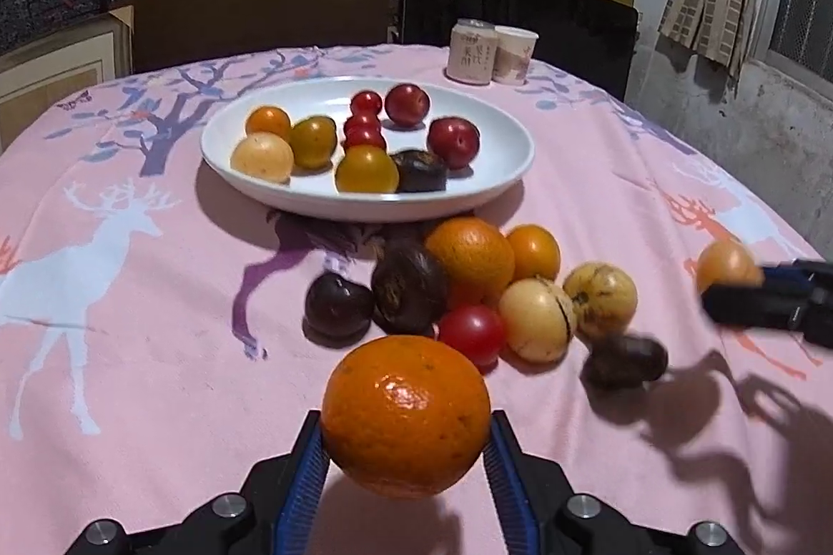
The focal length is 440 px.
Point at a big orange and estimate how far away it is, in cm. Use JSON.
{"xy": [405, 419], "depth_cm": 9.8}
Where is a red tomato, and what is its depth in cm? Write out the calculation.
Position in the image: (472, 329)
Edges: (447, 312), (501, 349)
Apparent size = √((501 − 447)² + (349 − 312)²) = 65 px
Physical size ≈ 2.9 cm
Distance = focal length × physical size ÷ apparent size = 440 × 2.9 ÷ 65 = 19.6 cm
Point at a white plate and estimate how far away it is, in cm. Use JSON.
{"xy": [504, 158], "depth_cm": 32.5}
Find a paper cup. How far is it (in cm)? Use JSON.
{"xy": [516, 45], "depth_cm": 53.0}
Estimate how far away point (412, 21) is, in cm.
117.2
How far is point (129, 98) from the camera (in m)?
0.443
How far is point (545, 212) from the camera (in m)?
0.305
